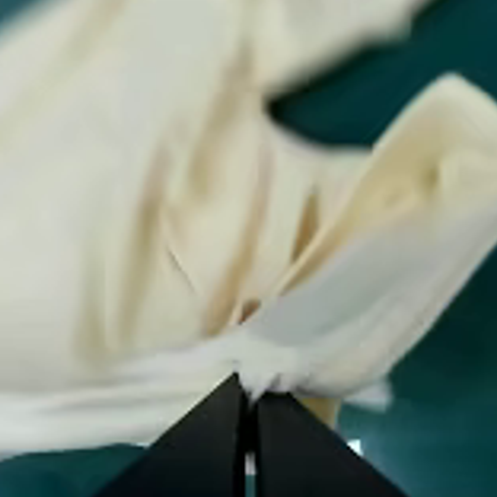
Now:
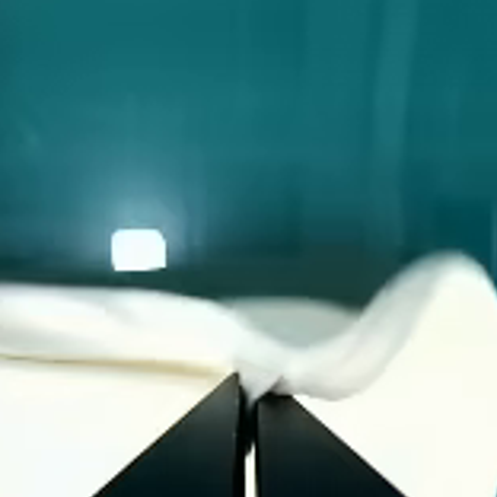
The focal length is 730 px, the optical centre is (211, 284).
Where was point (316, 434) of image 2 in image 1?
on the gripper
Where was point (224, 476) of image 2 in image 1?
on the gripper
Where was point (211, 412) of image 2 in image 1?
on the gripper
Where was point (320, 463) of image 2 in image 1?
on the gripper
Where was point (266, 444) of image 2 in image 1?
on the gripper
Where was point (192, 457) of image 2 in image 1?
on the gripper
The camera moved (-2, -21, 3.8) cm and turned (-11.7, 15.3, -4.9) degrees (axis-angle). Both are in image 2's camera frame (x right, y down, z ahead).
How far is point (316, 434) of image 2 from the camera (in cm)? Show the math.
Match in image 1: it moves with the camera, so can't triangulate
Depth by eye: about 12.9 cm
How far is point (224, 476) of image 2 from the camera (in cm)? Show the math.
Match in image 1: it moves with the camera, so can't triangulate
Depth by eye: about 12.2 cm
